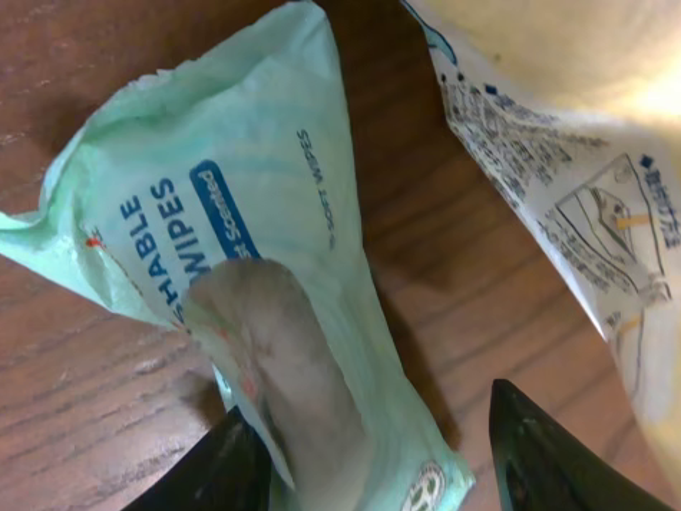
The teal packet: left or right of the hand? Reply in plain English. Left, judging by the image.
To get the teal packet straight ahead of the gripper, up or down in its camera view? Reply in plain English. Up, toward the teal packet.
